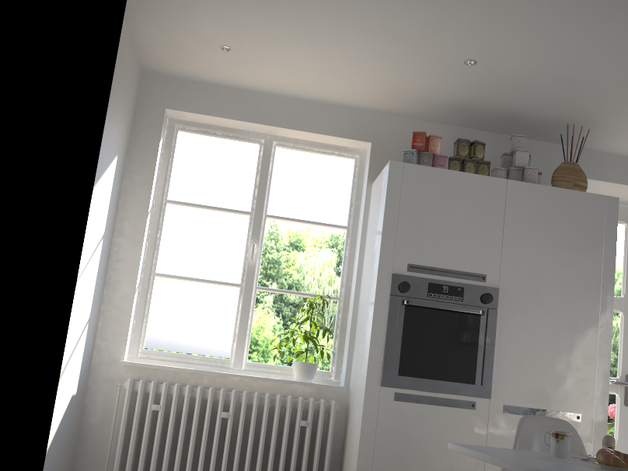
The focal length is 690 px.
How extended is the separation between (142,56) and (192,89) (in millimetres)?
364

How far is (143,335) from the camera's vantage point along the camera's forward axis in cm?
417

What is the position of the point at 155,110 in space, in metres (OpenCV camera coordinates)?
(-0.96, -0.75, 4.28)

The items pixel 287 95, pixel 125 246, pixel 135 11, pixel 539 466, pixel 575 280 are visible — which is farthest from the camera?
pixel 287 95

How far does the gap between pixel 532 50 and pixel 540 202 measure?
2.93 ft

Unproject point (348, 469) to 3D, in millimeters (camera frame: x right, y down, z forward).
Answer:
(189, 1284, 3703)

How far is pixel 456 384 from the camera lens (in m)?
3.62

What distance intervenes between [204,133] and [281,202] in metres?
8.88

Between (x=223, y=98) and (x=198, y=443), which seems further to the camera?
(x=223, y=98)

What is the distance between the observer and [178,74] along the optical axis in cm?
428

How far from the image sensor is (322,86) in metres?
4.17

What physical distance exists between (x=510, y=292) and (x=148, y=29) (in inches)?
95.1

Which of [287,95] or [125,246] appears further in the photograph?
[287,95]

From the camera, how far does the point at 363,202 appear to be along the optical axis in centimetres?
437

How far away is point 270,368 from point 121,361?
0.89 meters

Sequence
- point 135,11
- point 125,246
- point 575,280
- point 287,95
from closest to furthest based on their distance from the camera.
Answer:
point 135,11 < point 575,280 < point 125,246 < point 287,95

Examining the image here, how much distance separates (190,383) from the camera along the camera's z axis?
3980mm

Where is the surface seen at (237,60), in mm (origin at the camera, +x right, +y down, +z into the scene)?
(-430, -988, 3982)

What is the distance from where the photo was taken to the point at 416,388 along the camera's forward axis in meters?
3.60

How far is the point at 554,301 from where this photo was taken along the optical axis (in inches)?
149

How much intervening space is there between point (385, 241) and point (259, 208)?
3.26 ft

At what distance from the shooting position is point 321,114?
440 cm

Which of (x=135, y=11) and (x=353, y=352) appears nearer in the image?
(x=135, y=11)
